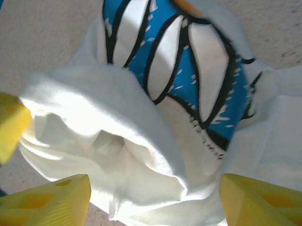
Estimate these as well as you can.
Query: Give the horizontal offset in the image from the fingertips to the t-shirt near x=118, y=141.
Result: 3.5 cm left.
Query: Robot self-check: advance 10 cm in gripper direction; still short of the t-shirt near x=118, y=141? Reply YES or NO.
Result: NO.
